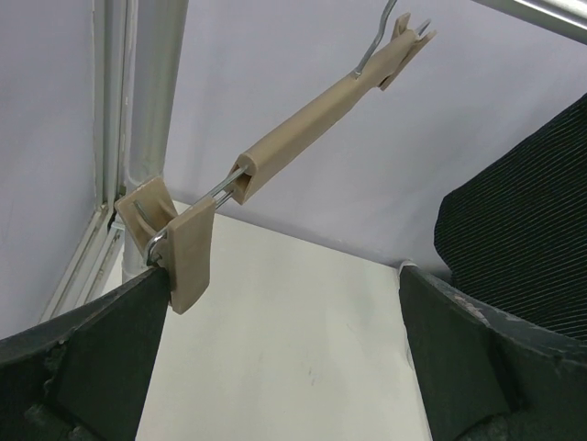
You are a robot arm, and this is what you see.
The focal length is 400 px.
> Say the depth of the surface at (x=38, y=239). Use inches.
18.1 inches
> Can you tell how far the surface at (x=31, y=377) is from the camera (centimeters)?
6.8 centimeters
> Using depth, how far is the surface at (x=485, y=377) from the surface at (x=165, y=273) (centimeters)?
10.6 centimeters
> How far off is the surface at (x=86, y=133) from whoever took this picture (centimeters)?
51.3 centimeters
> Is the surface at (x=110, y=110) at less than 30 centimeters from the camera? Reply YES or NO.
NO
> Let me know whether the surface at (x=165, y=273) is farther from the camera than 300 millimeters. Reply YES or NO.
NO
